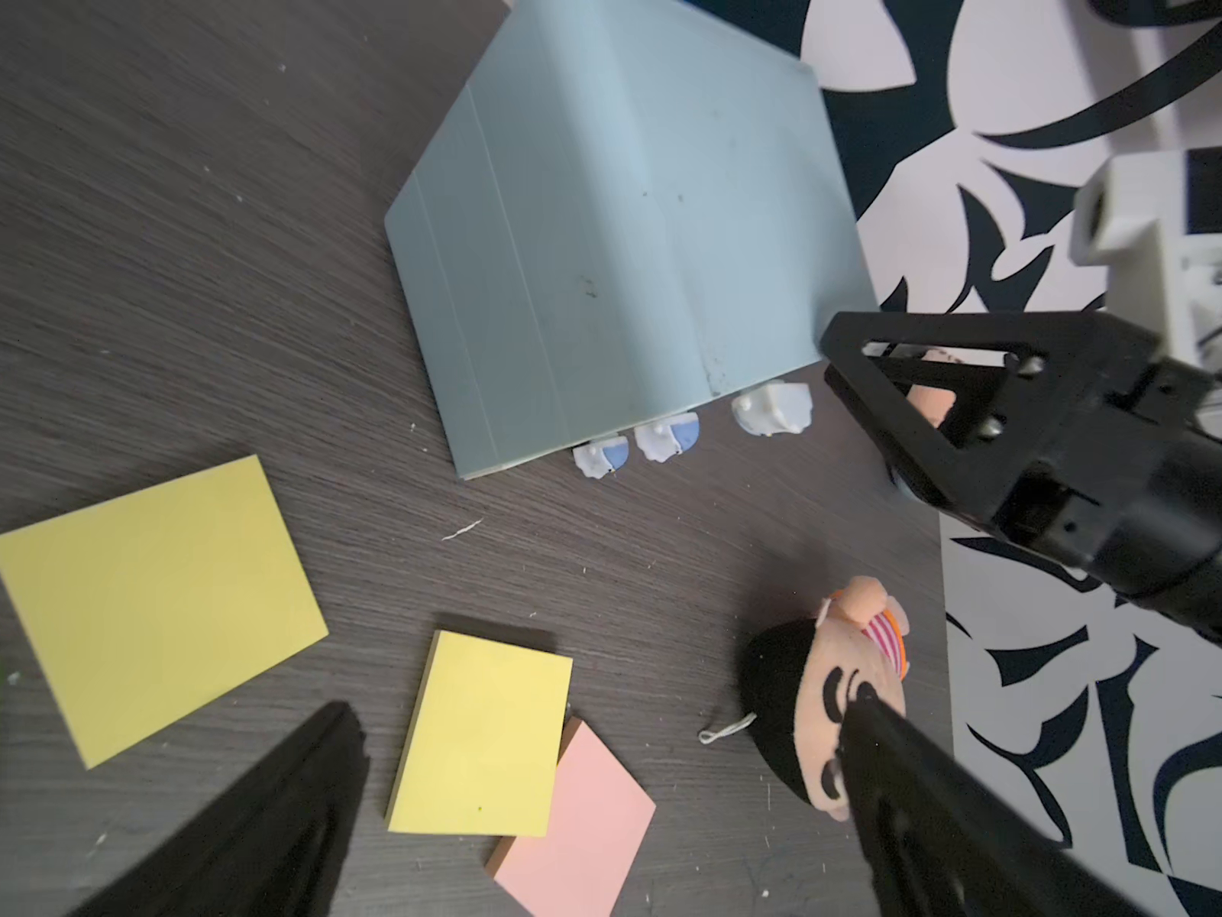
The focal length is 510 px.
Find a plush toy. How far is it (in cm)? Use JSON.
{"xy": [826, 660], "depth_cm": 33.3}
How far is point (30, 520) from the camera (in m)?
0.175
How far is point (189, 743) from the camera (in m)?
0.190
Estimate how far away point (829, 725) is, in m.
0.323
